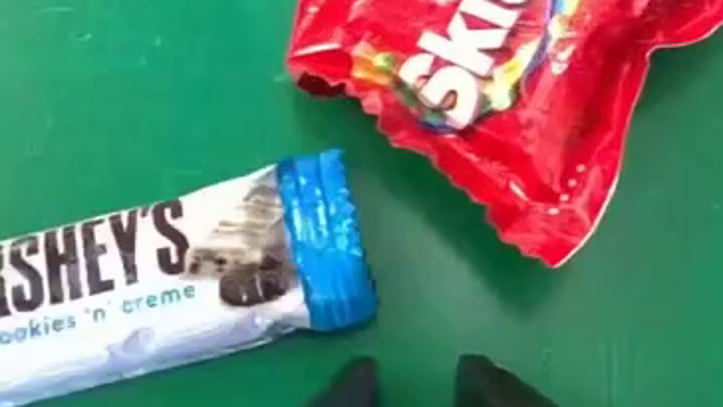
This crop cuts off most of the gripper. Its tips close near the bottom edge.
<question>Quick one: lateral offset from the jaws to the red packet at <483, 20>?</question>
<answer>Right 0.9 cm</answer>
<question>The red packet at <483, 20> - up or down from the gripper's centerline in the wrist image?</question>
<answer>Up</answer>
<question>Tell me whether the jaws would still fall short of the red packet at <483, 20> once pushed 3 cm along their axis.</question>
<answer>No</answer>
